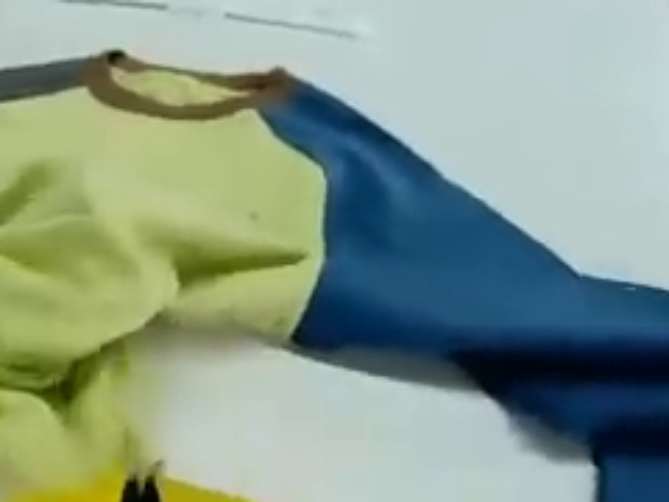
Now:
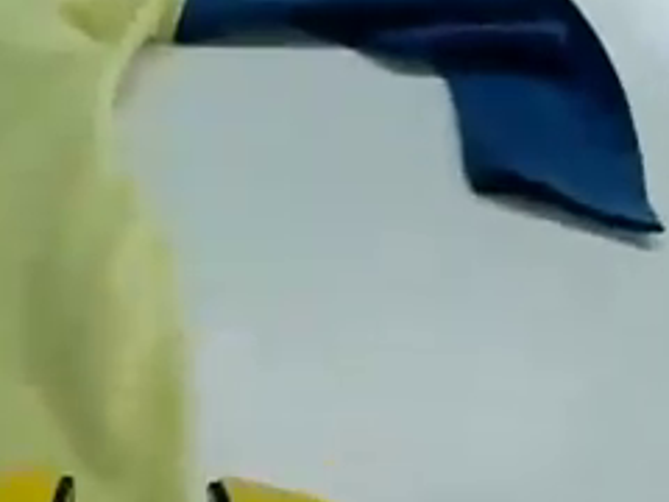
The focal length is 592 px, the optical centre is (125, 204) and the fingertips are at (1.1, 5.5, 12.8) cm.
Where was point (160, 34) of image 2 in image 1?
[277, 327]
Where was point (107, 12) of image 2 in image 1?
[223, 263]
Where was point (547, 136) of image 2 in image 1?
out of view
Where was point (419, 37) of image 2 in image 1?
[586, 409]
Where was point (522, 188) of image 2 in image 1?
out of view
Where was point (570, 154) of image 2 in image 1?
out of view
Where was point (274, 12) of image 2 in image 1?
[427, 336]
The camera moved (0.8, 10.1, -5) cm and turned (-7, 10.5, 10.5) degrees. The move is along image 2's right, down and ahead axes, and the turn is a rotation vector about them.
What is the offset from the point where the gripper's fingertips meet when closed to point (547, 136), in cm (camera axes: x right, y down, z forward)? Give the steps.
In image 1: out of view, so can't triangulate
Depth by eye ≈ 20.0 cm
Right of the camera ≈ 17.6 cm
Down from the camera ≈ -2.8 cm
From the fingertips = (right, down, depth) - fingertips = (17.6, -2.8, 20.0) - (1.1, 5.5, 12.8) = (16.5, -8.3, 7.2) cm
Between the fingers? no
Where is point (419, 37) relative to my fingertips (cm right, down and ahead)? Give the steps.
In image 1: (586, 409)
Lens distortion: too large to triangulate
Depth by eye ≈ 24.4 cm
Right of the camera ≈ 13.7 cm
Down from the camera ≈ -7.8 cm
From the fingertips = (right, down, depth) - fingertips = (13.7, -7.8, 24.4) - (1.1, 5.5, 12.8) = (12.6, -13.3, 11.6) cm
Between the fingers? no
